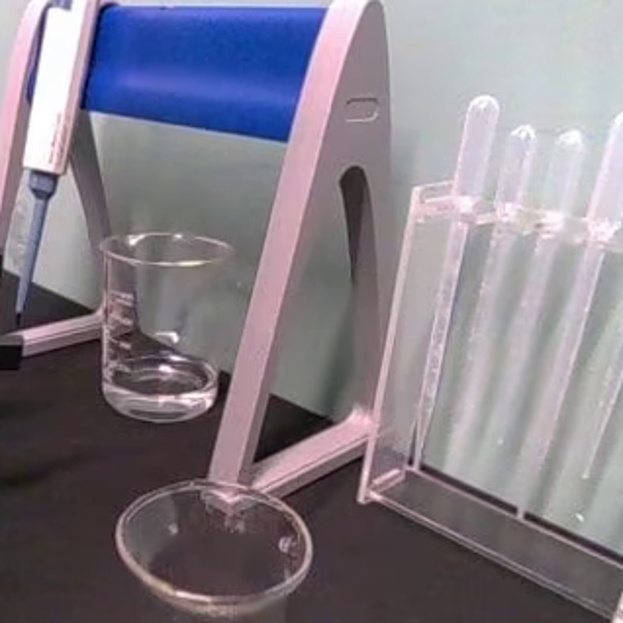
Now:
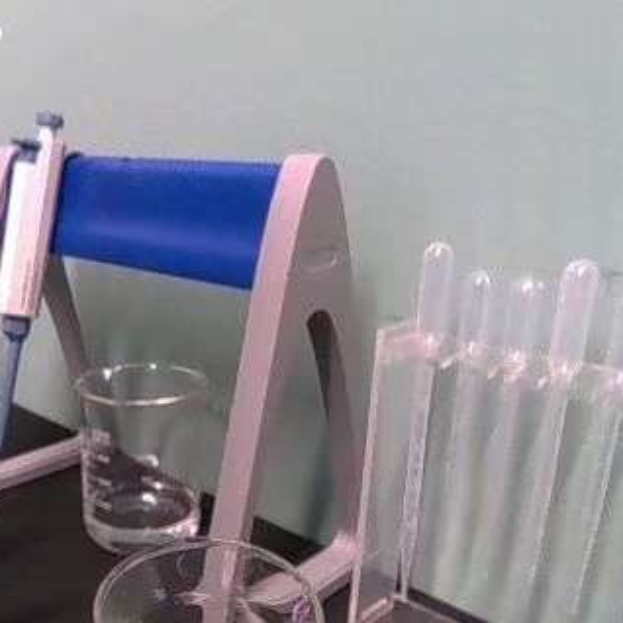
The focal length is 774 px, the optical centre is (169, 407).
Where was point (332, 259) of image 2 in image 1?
[372, 112]
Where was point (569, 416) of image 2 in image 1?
[602, 276]
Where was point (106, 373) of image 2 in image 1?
[130, 240]
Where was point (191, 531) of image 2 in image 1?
[206, 405]
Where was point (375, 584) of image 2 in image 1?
[387, 458]
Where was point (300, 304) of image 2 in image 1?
[336, 158]
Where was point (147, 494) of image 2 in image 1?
[165, 366]
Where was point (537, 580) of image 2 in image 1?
[550, 454]
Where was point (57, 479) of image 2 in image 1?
[76, 350]
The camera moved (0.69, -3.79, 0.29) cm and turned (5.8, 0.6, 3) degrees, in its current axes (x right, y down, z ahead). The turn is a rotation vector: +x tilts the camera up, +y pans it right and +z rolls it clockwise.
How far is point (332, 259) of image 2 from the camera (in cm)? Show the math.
In image 1: (372, 112)
Lens distortion: small
Without the rotation = (372, 112) rotated by (-5.8, -0.6, -3) degrees = (344, 190)
Disparity in y = 190 − 259 = -69 px
Pixels from centre = 190 − 407 = -217 px
Depth = (focal length × move down − pixels from centre × move ahead) ÷ disparity = (774 × (-3.79) − (-217) × 0.29) ÷ (-69) = (-2933.46 − (-62.93)) ÷ (-69) = -2870.53 ÷ (-69) = 41.6 cm
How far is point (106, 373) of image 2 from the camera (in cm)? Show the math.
In image 1: (130, 240)
Lens distortion: small
Without the rotation = (130, 240) rotated by (-5.8, -0.6, -3) degrees = (116, 323)
Disparity in y = 323 − 373 = -50 px
Pixels from centre = 323 − 407 = -84 px
Depth = (focal length × move down − pixels from centre × move ahead) ÷ disparity = (774 × (-3.79) − (-84) × 0.29) ÷ (-50) = (-2933.46 − (-24.36)) ÷ (-50) = -2909.1 ÷ (-50) = 58.2 cm
